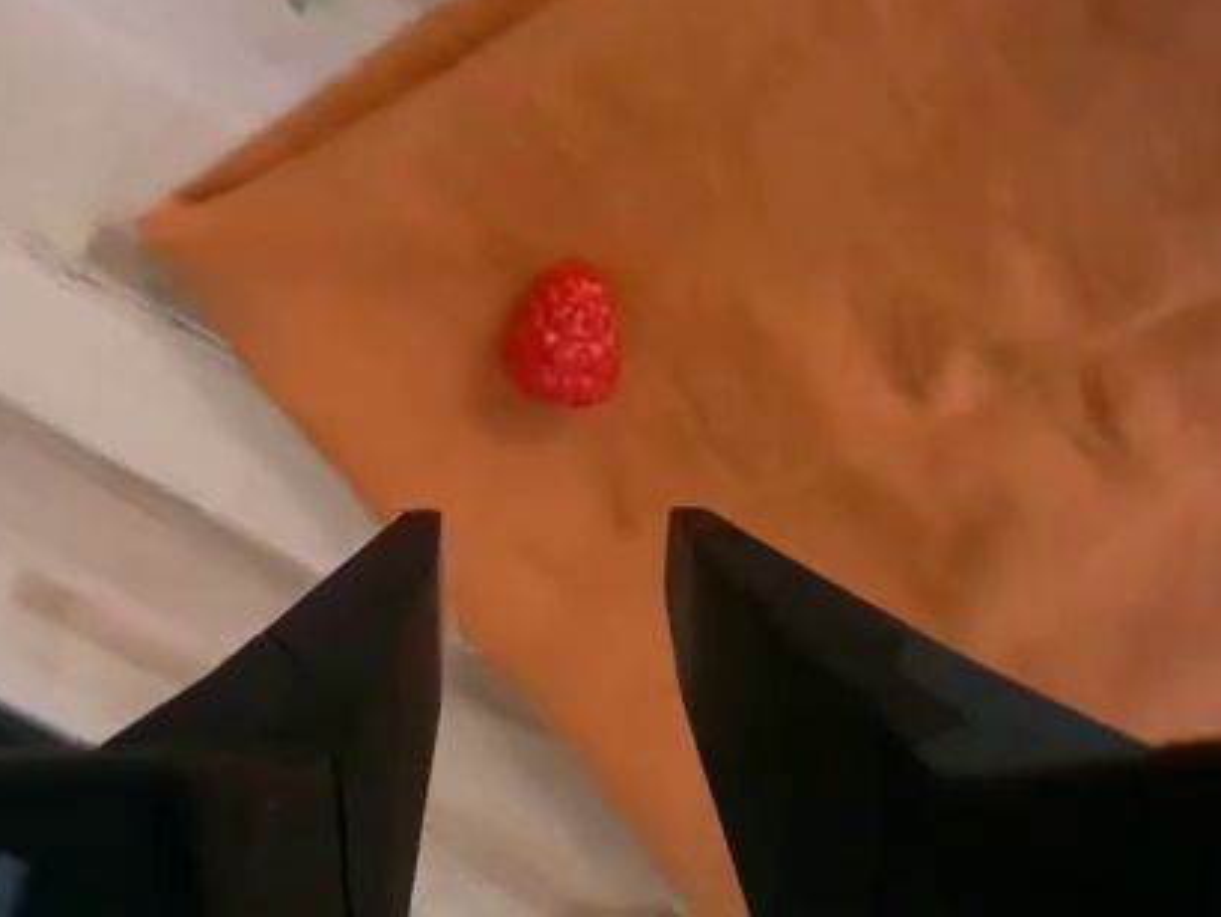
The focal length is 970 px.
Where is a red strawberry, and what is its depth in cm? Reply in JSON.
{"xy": [567, 334], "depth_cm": 18.4}
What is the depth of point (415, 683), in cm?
8.1
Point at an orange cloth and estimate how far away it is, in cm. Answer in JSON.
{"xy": [936, 200], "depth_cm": 17.5}
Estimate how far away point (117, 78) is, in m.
0.19
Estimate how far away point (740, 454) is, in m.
0.20
